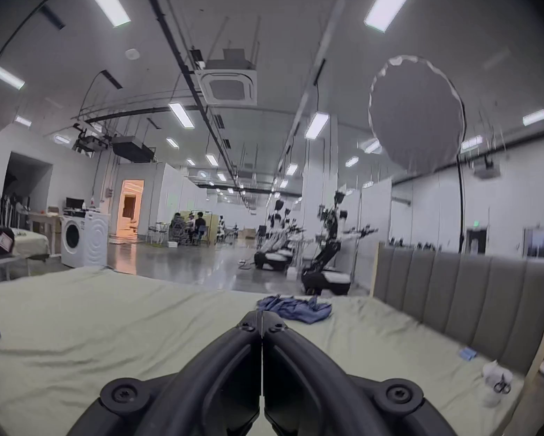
Can you tell how far the spot at pixel (369,269) is from the camera?
(A) 2.96 m
(B) 4.86 m
Answer: A
Can you tell how far the spot at pixel (254,124) is from the camera?
(A) 29.52 m
(B) 7.57 m
(C) 18.76 m
(D) 11.92 m
Answer: B
Can you tell how far the spot at pixel (141,224) is from the camera?
(A) 10.37 m
(B) 26.30 m
(C) 6.51 m
(D) 16.52 m
Answer: C
Can you tell how far the spot at pixel (224,106) is from the camera?
(A) 1.48 m
(B) 6.53 m
(C) 3.11 m
(D) 0.70 m
Answer: B
Can you tell how far the spot at pixel (159,346) is from the camera?
(A) 0.68 m
(B) 0.41 m
(C) 1.11 m
(D) 0.25 m
Answer: B
Can you tell how far the spot at pixel (214,270) is from the camera?
(A) 7.51 m
(B) 5.26 m
(C) 3.68 m
(D) 10.71 m
Answer: C
The spot at pixel (358,97) — depth?
(A) 5.27 m
(B) 10.04 m
Answer: A
Estimate the distance that separates the spot at pixel (141,224) and the spot at pixel (369,269).
(A) 7.51 m
(B) 30.89 m
(C) 3.70 m
(D) 15.23 m
Answer: A
